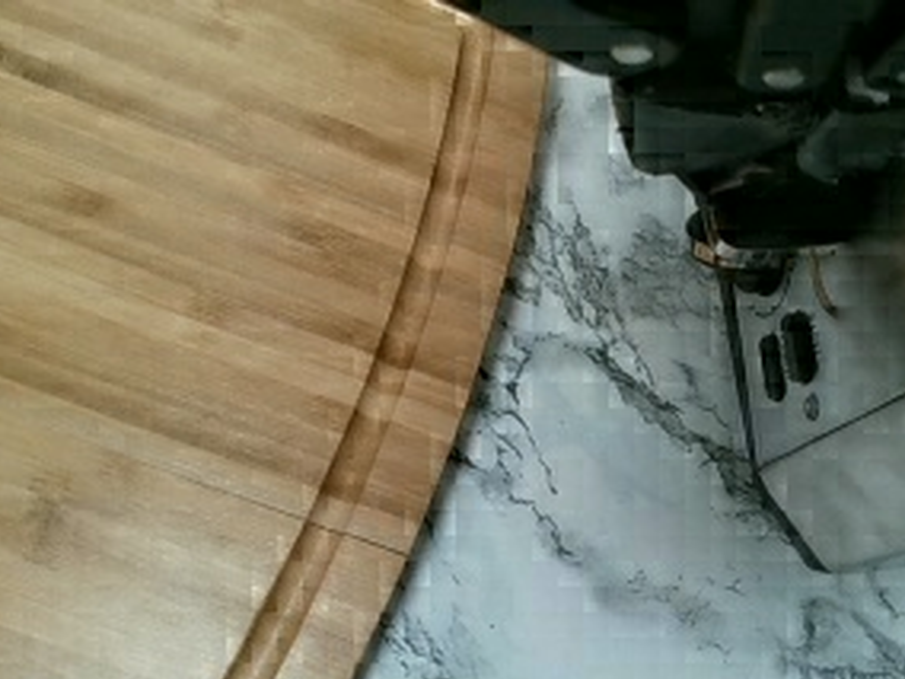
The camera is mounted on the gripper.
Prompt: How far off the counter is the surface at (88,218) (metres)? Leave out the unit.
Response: 0.018

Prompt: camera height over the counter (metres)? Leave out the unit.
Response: 0.261

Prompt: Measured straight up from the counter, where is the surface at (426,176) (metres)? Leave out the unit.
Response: 0.018

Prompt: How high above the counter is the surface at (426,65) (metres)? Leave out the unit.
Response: 0.018

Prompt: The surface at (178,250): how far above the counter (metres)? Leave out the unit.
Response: 0.018

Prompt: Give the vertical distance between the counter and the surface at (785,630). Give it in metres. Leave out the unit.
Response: 0.000

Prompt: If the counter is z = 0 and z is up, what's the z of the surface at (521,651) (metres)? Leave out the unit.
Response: 0.000

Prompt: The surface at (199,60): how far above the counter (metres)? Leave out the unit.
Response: 0.018

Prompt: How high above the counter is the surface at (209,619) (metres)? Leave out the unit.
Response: 0.017

